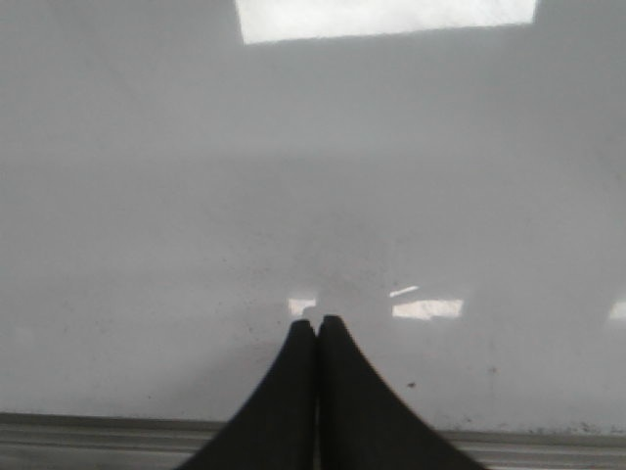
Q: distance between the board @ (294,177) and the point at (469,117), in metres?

Looks like 0.055 metres.

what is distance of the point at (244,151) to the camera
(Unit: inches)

Around 5.8 inches.

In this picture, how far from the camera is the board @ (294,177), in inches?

Approximately 5.7 inches.

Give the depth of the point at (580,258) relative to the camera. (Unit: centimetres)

Roughly 13.9 centimetres.

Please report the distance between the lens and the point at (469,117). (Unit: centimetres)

It's roughly 14.4 centimetres from the lens.

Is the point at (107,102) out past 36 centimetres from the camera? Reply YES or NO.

NO.

